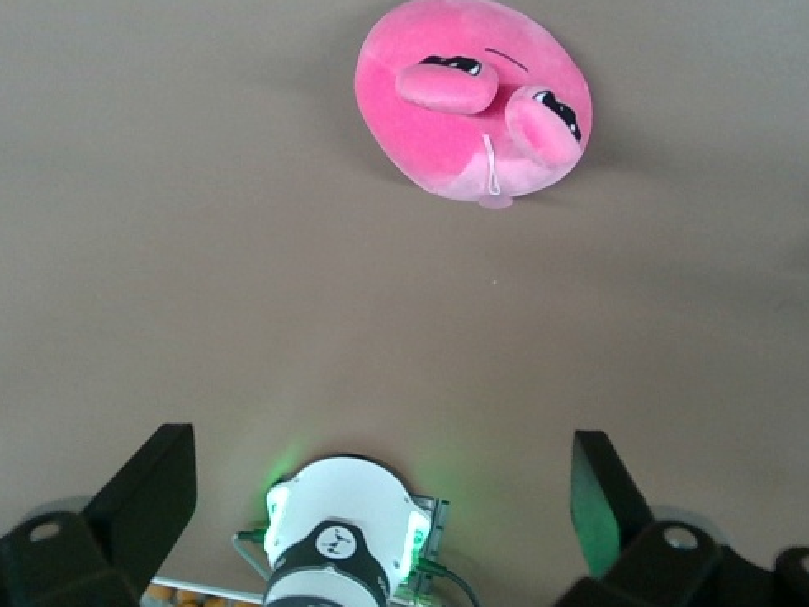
> tool tip to the pink toy, distance please
Roughly 26.0 centimetres.
